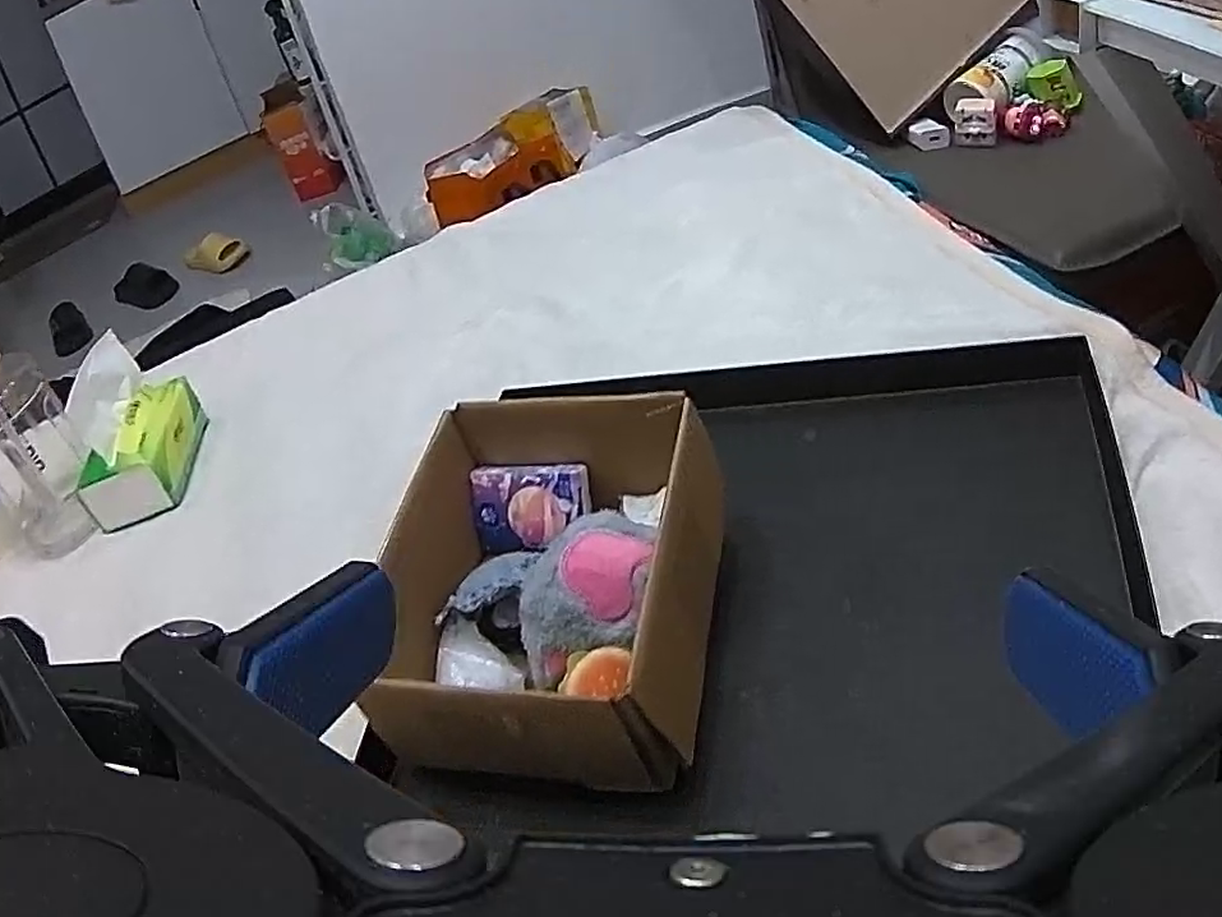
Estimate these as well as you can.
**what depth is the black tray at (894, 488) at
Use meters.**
I'd say 0.579m.

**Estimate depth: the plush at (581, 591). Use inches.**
It's 18.4in away.

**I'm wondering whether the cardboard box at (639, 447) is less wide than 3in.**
Nope

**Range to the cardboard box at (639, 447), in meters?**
Depth: 0.559m.

